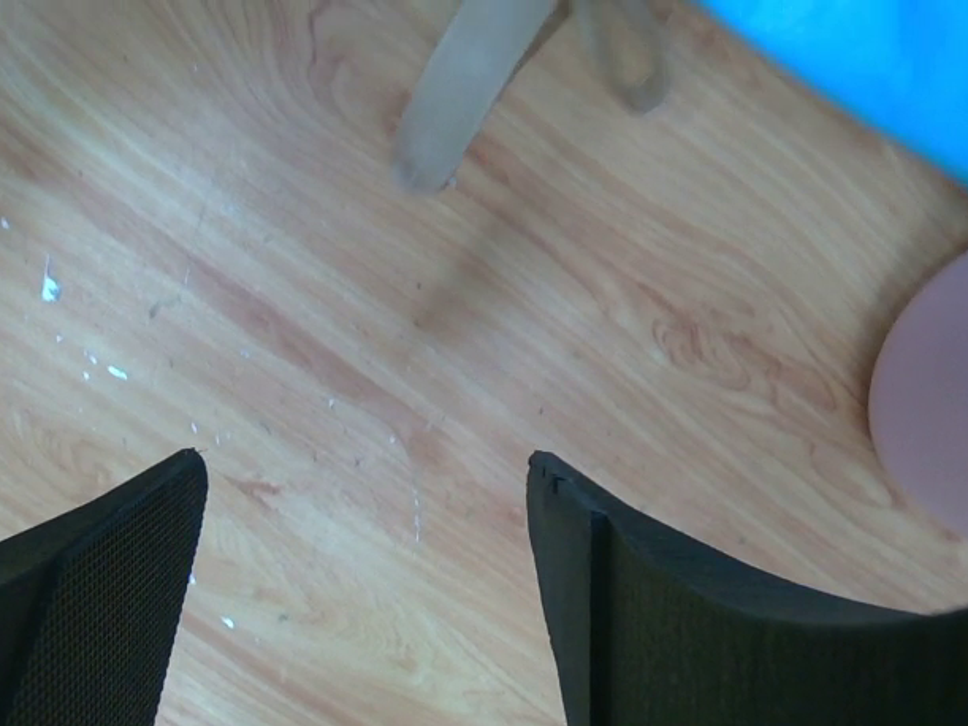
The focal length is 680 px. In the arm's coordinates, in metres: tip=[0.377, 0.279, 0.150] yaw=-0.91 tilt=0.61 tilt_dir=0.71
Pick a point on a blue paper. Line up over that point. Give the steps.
Blue paper: at (946, 70)
Spot straight below the gripper: (390, 345)
Gap right in the picture ≈ 0.180 m
Gap up in the picture ≈ 0.095 m
Picture right, in the arm's axes = (cos(yaw), sin(yaw)) = (cos(-0.91), sin(-0.91)) = (0.614, -0.790)
Picture up, in the arm's axes = (-sin(yaw), cos(yaw)) = (0.790, 0.614)
Move = gap right × picture right + gap up × picture up = 0.180 × (0.614, -0.790) + 0.095 × (0.790, 0.614) = (0.186, -0.084) m
Goal = tip + move = (0.377, 0.279) + (0.186, -0.084) = (0.563, 0.195) m
Length of the move = √(0.186² + (-0.084)²) = 0.204 m
Lined up before moving (within 0.02 m)? 0.204 ≥ 0.02, so no
